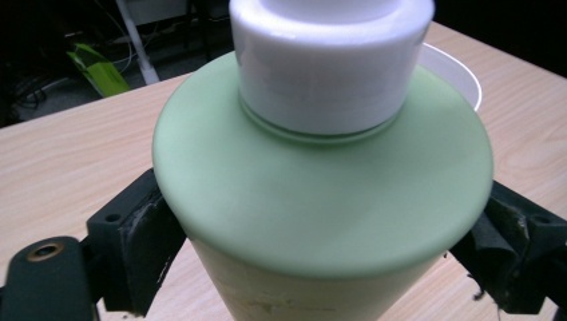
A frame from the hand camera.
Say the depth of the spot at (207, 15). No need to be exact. Roughly 108cm.
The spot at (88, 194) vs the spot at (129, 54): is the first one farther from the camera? no
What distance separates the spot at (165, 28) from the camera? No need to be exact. Depth: 178cm.
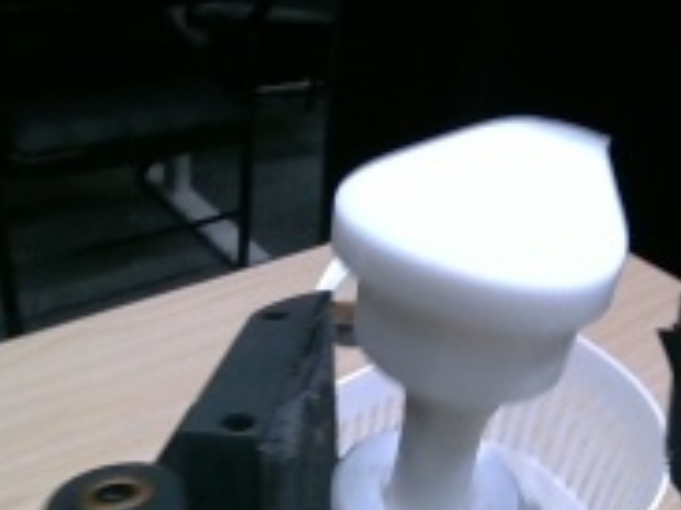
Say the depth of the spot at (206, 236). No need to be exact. Roughly 178cm.
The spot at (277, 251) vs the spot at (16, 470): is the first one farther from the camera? yes
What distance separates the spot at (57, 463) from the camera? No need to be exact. Depth: 39cm.
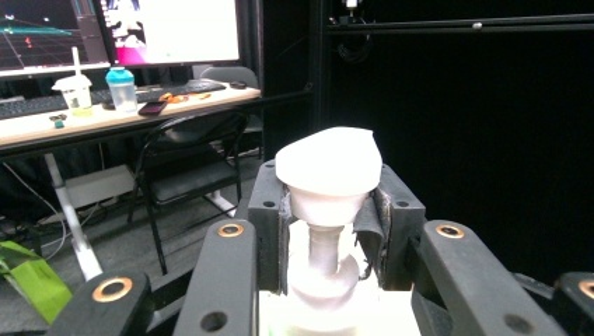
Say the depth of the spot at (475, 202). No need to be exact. Roughly 119cm.
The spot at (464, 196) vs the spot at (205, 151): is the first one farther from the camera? no
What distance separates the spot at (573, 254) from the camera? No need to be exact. Depth: 102cm.
